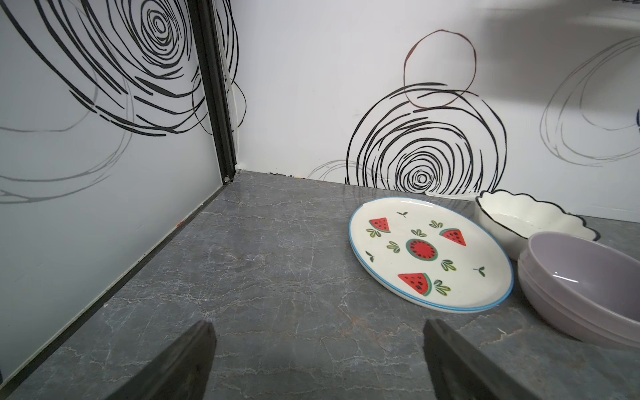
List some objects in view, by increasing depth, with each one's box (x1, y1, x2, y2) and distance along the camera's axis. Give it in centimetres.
watermelon print plate: [349, 197, 514, 313], 30.4 cm
white scalloped bowl: [473, 190, 600, 260], 38.0 cm

